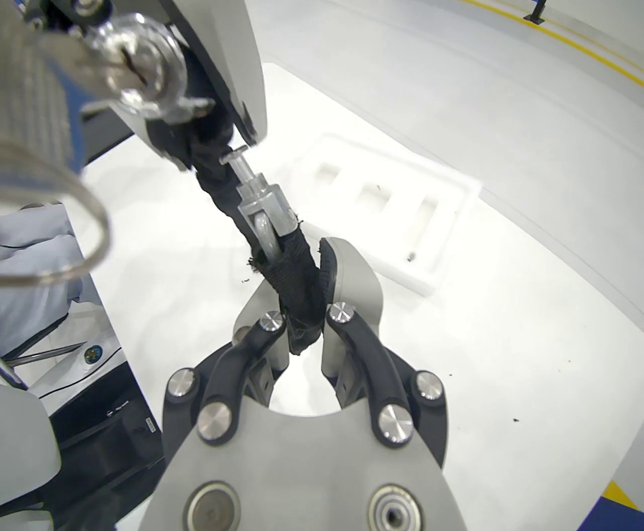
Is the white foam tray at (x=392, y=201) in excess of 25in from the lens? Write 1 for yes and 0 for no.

0

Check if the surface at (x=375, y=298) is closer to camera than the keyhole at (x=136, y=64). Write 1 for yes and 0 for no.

0

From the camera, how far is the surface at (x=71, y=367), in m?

0.580m

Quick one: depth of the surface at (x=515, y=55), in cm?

147.4cm

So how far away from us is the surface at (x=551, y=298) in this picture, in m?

0.333m

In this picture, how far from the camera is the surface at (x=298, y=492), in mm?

47mm

